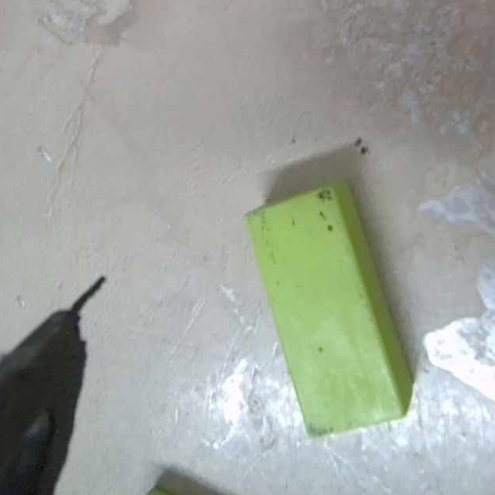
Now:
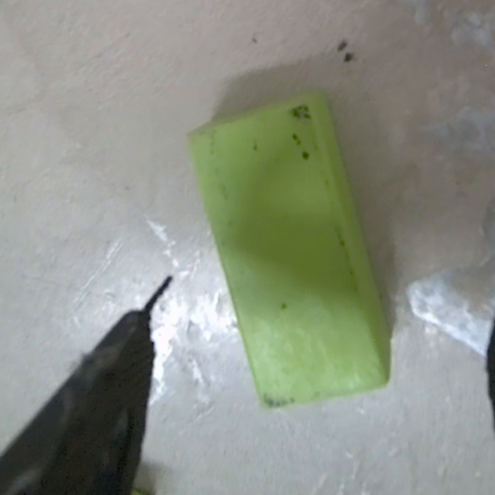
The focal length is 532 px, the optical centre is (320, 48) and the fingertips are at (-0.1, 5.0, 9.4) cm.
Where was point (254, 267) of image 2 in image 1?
[297, 318]
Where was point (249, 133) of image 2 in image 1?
[289, 212]
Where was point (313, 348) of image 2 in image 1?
[345, 385]
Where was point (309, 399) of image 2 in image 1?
[344, 429]
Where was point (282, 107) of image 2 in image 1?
[314, 191]
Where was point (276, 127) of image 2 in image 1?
[307, 206]
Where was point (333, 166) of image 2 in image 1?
[352, 236]
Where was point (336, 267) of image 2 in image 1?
[358, 317]
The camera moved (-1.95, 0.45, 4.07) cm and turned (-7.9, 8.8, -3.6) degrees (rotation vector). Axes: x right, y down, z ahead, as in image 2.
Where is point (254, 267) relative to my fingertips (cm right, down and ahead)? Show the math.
Match in image 1: (297, 318)
Lens distortion: small
With the camera's turn undone = (297, 318) rotated by (7.9, -8.8, 3.6) degrees = (203, 231)
Shift in x = 203 - 254 = -51 px
Pixels from centre = 203 - 320 = -117 px
Depth = (focal length * move right - pixels from centre * move ahead) / shift = (532 * (-1.95) - (-117) * 4.07) / (-51) = (-1037.4 - (-476.19)) / (-51) = -561.21 / (-51) = 11.0 cm
Right of the camera: about -1.4 cm
Down from the camera: about 4.3 cm
Offset = (right, down, depth) - fingertips = (-1.4, 4.3, 11.0) - (-0.1, 5.0, 9.4) = (-1.3, -0.7, 1.6) cm
Between the fingers? no
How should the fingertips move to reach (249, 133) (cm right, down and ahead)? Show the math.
Match in image 1: (289, 212)
Lens distortion: small
With the camera's turn undone = (289, 212) rotated by (7.9, -8.8, 3.6) degrees = (200, 132)
Shift in x = 200 - 249 = -49 px
Pixels from centre = 200 - 320 = -120 px
Depth = (focal length * move right - pixels from centre * move ahead) / shift = (532 * (-1.95) - (-120) * 4.07) / (-49) = (-1037.4 - (-488.4)) / (-49) = -549 / (-49) = 11.2 cm
Right of the camera = (x - centre x) * depth / focal length = (249 - 320) * 11.2 / 532 = -1.5 cm
Down from the camera = (y - centre y) * depth / focal length = (133 - 48) * 11.2 / 532 = 1.8 cm
Offset = (right, down, depth) - fingertips = (-1.5, 1.8, 11.2) - (-0.1, 5.0, 9.4) = (-1.4, -3.2, 1.8) cm
Between the fingers? no
